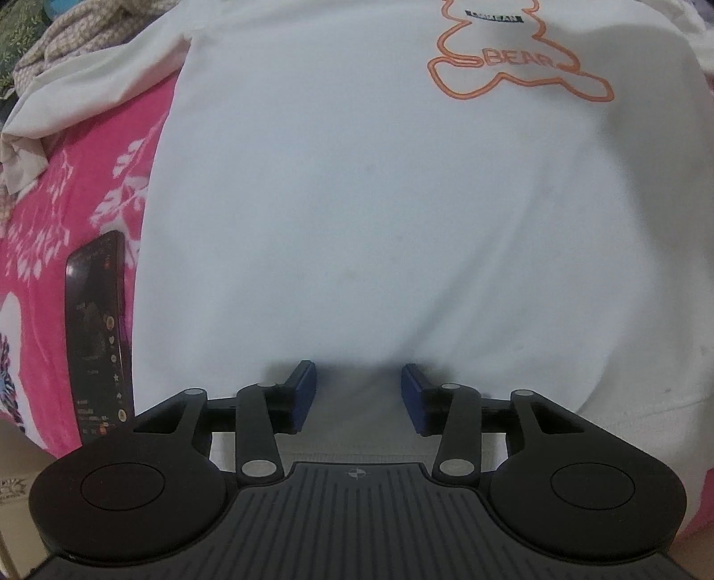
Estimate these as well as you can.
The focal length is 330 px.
[request] I'm wondering how far the white bear-print sweatshirt near (357, 201) is from the surface at (81, 275). Answer in cm. Leave out the unit.
[reply] 21.5
[request] Give me the depth of the white bear-print sweatshirt near (357, 201). Answer in cm. Leave out the unit.
[reply] 16.0
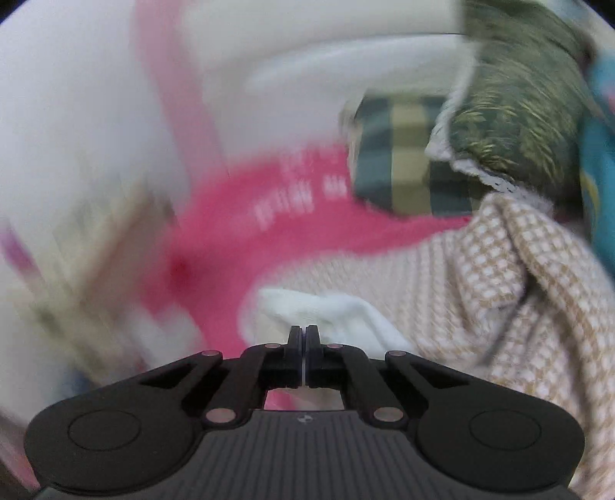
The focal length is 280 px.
[request] I'm wondering how far the surface at (216, 45) is from the surface at (281, 361). Answer in cm. Leave out the unit.
[reply] 58.4
[request] Give me the depth of the surface at (374, 53). Answer in cm. Leave out the unit.
[reply] 36.8
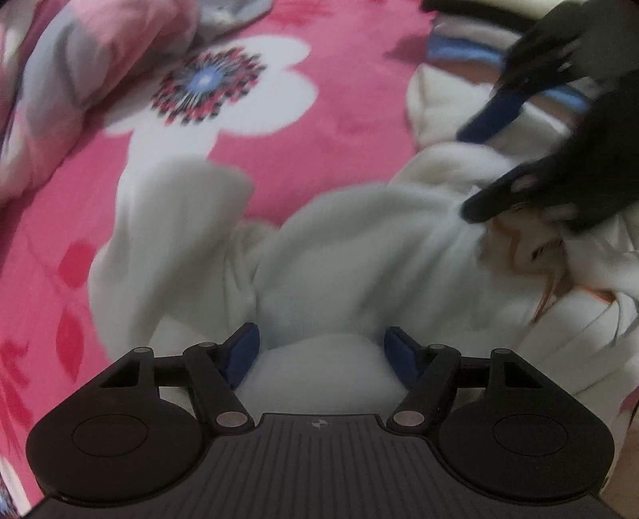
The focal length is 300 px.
[request] I'm wondering how far the surface at (543, 256) is from the pink flowered bedspread near (327, 167). Answer in cm. Leave out the unit.
[reply] 15.8
[request] Give me the depth of the pink flowered bedspread near (327, 167). Answer in cm. Leave out the unit.
[reply] 20.5
